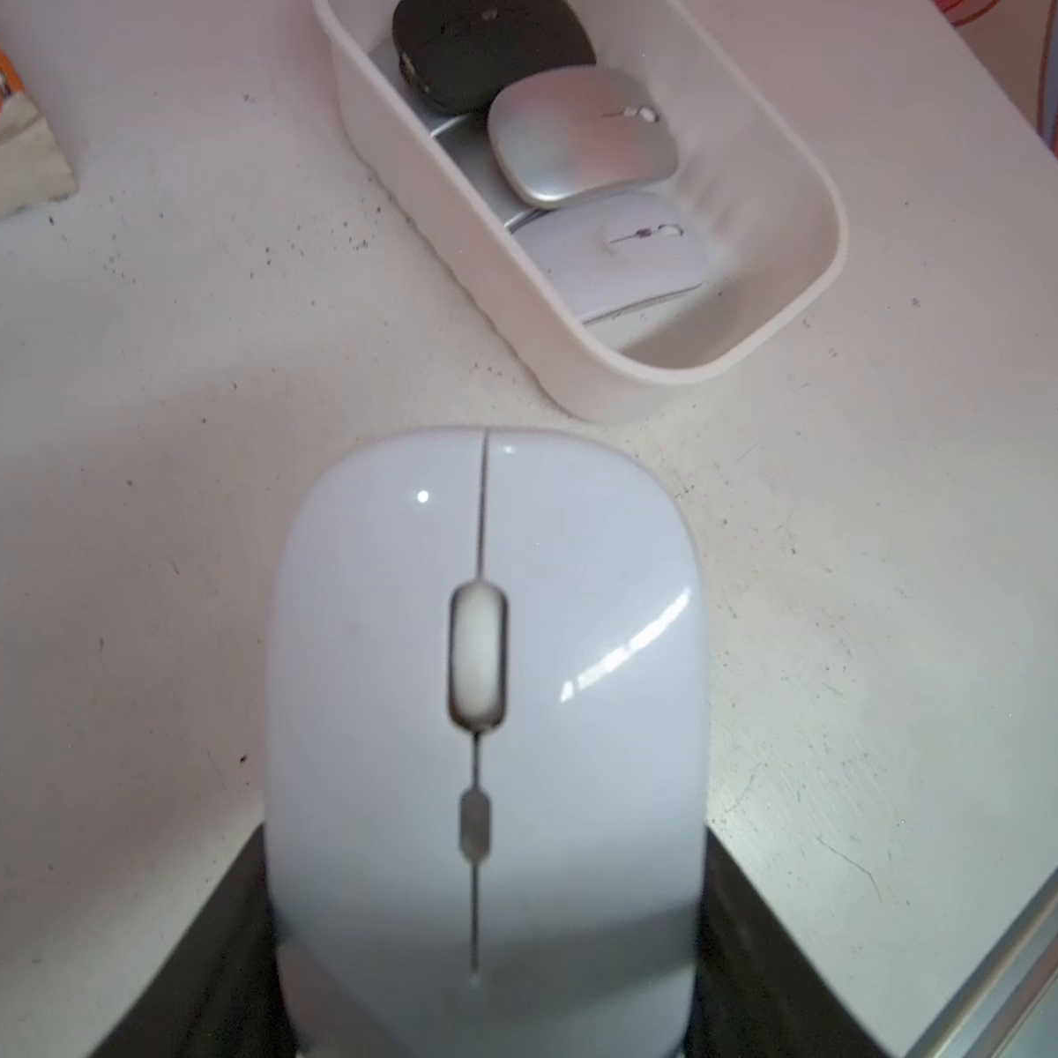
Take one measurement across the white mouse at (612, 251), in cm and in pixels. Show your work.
True size ≈ 5.4 cm
Edge pixels: (598, 200), (629, 310)
Apparent size = sqrt((629 - 598)^2 + (310 - 200)^2) = 114 px
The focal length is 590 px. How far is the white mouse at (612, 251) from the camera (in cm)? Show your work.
Depth = focal length * true size / apparent size = 590 * 5.4 / 114 = 27.9 cm
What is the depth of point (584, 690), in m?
0.069
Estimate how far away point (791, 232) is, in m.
0.289
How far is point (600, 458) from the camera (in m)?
0.076
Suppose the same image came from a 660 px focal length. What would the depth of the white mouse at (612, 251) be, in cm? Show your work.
Depth = focal length * true size / apparent size = 660 * 5.4 / 114 = 31.3 cm
